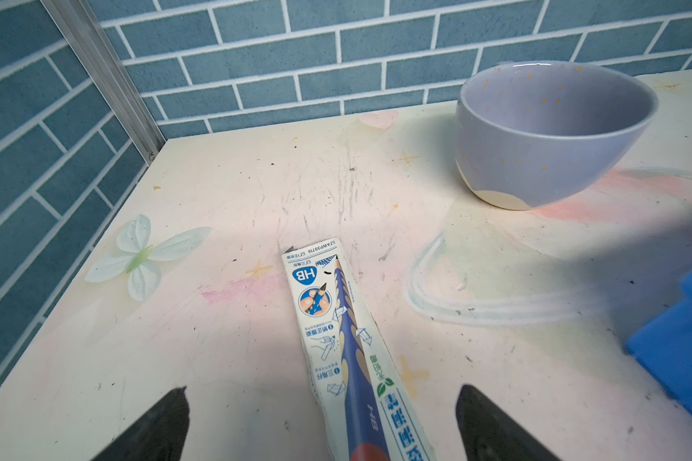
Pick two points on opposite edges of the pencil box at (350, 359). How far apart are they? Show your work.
Actual size ≈ 4.8 cm
Endpoints: (310, 376), (386, 346)
Apparent size = √((386 - 310)² + (376 - 346)²) = 82 px
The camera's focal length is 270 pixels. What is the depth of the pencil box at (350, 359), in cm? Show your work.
Distance = focal length · actual size / apparent size = 270 · 4.8 / 82 = 15.8 cm
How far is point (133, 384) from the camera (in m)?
0.184
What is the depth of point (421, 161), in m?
0.295
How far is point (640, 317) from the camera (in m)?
0.167
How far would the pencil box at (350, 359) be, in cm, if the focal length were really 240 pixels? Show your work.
Distance = focal length · actual size / apparent size = 240 · 4.8 / 82 = 14.0 cm
